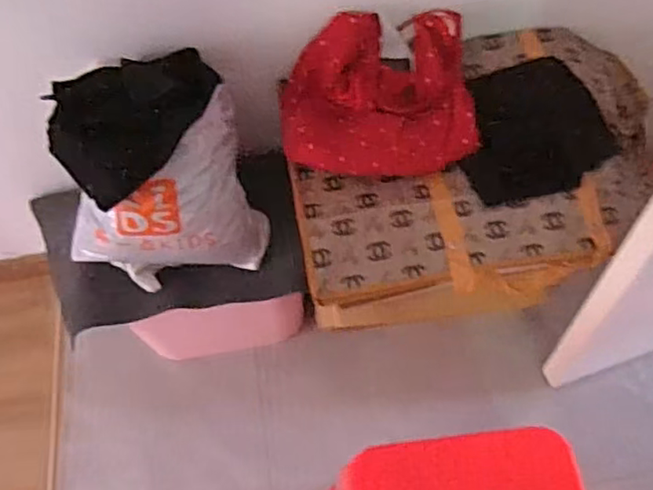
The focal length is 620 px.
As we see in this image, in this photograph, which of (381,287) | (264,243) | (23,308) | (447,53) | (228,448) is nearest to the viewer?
(381,287)

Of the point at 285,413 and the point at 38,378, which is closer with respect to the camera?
the point at 285,413

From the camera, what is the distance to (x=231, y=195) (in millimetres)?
1069

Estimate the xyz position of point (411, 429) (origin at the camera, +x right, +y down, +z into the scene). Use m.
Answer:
(0.184, 0.400, 1.312)

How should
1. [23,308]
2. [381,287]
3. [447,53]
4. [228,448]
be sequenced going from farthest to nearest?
1. [23,308]
2. [228,448]
3. [447,53]
4. [381,287]

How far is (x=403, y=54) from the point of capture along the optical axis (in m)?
1.115

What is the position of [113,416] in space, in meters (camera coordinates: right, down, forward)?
(-0.431, 0.348, 1.270)

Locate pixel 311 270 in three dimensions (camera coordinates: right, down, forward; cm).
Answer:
(-2.1, 3.9, 95.0)

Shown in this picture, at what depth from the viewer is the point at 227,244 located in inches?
42.27

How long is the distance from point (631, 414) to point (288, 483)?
72.0 centimetres

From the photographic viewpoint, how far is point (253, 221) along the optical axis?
113.5 cm

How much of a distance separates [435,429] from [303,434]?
0.928ft

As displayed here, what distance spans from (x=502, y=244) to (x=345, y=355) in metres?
0.517

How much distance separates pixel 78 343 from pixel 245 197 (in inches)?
18.59

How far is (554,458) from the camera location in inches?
28.66

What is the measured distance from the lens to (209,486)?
4.117 ft

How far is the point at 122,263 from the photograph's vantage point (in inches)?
45.35

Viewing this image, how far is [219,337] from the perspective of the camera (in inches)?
53.02

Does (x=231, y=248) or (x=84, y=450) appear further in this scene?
(x=84, y=450)

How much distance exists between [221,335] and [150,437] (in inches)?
9.89

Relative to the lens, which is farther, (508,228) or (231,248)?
(231,248)

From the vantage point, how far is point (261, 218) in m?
1.163

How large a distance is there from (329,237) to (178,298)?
386mm
